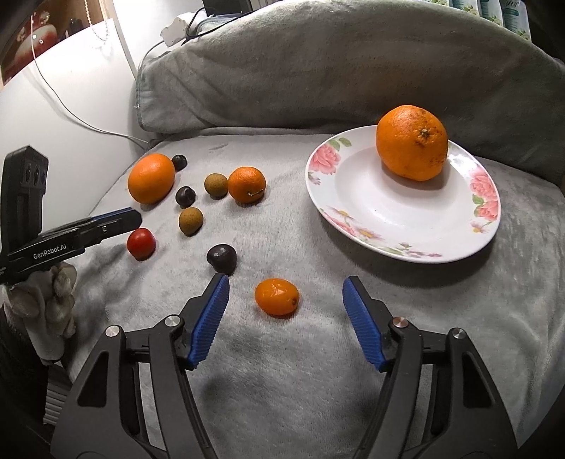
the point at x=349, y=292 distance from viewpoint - 10.3 cm
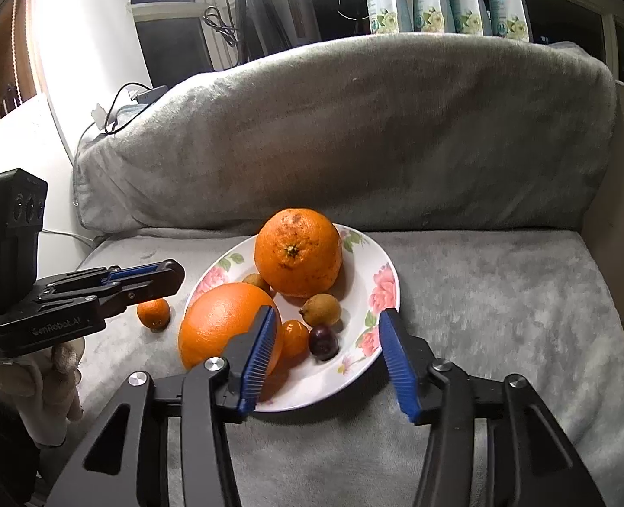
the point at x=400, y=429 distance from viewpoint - 13.0 cm
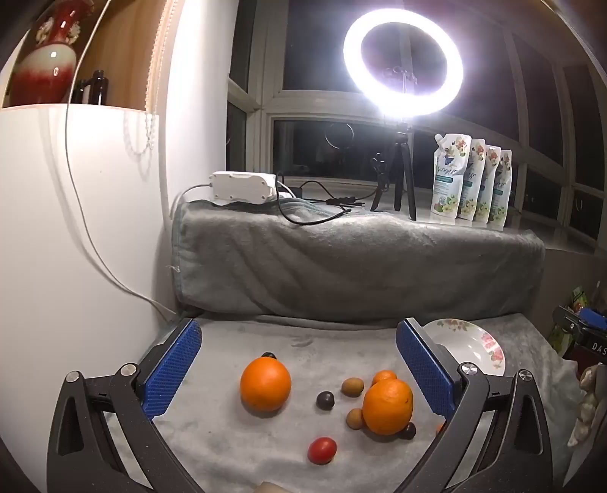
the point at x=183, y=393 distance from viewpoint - 25.3 cm
